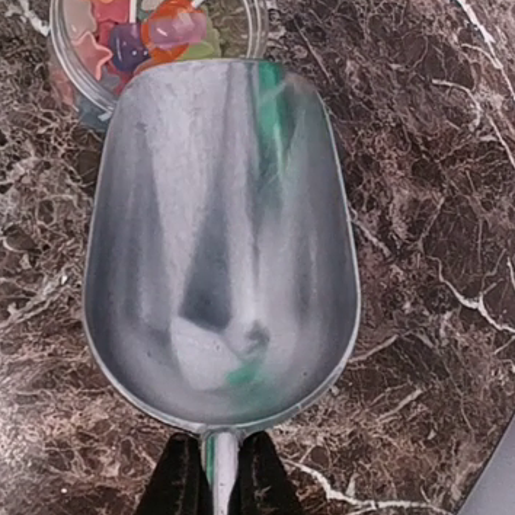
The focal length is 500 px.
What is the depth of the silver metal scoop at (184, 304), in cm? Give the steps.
Physical span: about 5.6 cm
Opposite edges: (85, 304), (358, 304)
Apparent span = 358 - 85 = 273 px
Distance = focal length * physical span / apparent span = 500 * 5.6 / 273 = 10.3 cm
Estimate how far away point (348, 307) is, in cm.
9.8
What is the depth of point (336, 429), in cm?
28.1
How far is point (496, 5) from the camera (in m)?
0.341
